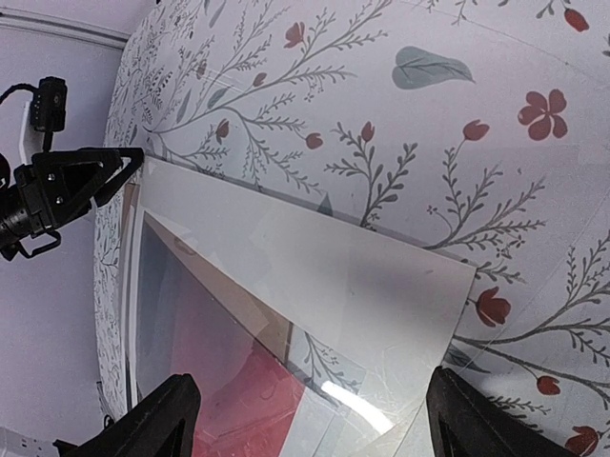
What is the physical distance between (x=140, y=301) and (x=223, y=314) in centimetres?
16.7

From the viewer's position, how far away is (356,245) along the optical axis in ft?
0.40

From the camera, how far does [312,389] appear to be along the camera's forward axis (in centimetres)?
13.3

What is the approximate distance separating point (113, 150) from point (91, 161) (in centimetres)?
2.2

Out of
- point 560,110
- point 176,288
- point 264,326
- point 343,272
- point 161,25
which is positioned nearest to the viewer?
point 560,110

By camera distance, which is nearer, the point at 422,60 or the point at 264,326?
the point at 422,60

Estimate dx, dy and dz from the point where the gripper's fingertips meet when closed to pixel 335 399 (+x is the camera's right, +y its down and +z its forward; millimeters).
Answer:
(11, 21, 30)

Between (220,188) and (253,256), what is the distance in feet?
0.17

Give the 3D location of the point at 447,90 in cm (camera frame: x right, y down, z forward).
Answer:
(4.8, -4.6, 9.7)

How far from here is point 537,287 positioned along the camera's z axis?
0.08m

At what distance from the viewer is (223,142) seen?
7.46 inches

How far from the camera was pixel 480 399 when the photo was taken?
69 millimetres

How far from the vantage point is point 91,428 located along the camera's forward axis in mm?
561

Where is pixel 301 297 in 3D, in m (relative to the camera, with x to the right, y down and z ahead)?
(-0.002, 0.031, 0.139)

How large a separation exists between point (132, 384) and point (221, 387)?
0.24 meters

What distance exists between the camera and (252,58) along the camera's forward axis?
17.5 centimetres

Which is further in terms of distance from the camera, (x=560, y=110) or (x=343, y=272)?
(x=343, y=272)

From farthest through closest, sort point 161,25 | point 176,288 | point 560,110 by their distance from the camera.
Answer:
point 161,25
point 176,288
point 560,110

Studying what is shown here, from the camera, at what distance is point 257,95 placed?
16.8 cm

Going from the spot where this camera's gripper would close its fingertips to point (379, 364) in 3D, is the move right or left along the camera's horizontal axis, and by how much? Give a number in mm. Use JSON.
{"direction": "right", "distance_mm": 26}

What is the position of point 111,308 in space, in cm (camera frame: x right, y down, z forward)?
(-27.8, 11.8, 39.8)

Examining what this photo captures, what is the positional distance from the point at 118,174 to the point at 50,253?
366mm

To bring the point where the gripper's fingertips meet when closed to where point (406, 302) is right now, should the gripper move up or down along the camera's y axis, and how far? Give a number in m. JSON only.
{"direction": "up", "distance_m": 0.026}

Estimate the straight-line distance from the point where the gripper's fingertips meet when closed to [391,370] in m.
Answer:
0.03

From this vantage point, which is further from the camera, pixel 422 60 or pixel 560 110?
pixel 422 60

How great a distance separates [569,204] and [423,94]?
61mm

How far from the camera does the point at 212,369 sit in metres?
0.19
